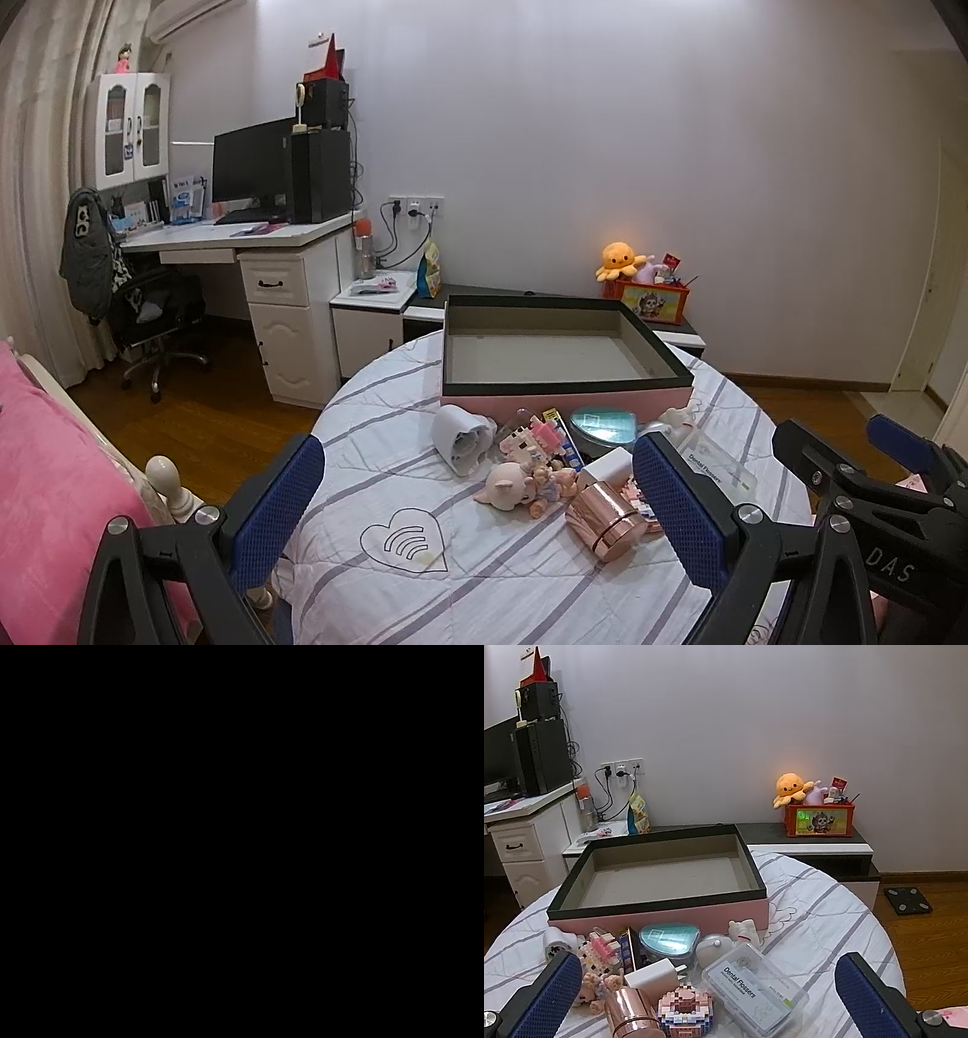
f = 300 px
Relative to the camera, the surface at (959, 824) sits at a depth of 1.5 meters.
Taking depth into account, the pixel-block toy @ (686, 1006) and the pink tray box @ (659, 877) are 0.3 meters apart.
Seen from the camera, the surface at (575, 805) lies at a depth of 1.5 meters.
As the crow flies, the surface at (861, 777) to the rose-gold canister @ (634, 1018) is 1.6 meters.
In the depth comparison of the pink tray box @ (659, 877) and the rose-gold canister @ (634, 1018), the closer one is the rose-gold canister.
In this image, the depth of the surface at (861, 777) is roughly 1.5 meters.
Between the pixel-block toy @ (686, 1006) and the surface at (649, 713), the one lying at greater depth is the surface at (649, 713).
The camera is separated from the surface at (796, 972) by 0.3 meters.
